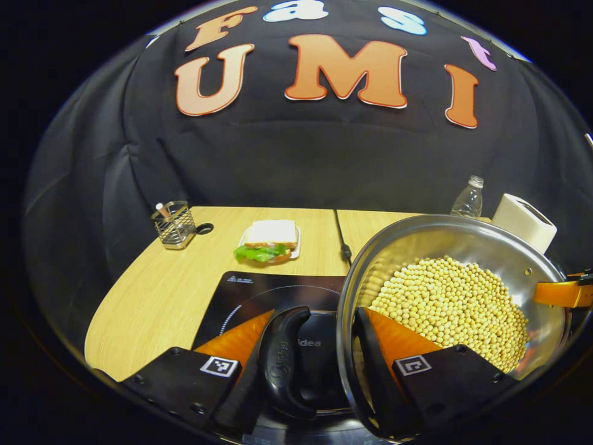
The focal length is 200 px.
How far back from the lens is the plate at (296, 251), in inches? About 15.8 inches
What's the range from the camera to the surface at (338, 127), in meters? About 0.446 meters
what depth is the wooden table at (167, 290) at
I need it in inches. About 11.2 inches
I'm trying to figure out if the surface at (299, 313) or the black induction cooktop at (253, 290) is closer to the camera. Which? The surface at (299, 313)
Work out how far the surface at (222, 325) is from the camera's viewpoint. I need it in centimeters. About 20.3 centimeters
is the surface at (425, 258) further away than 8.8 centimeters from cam Yes
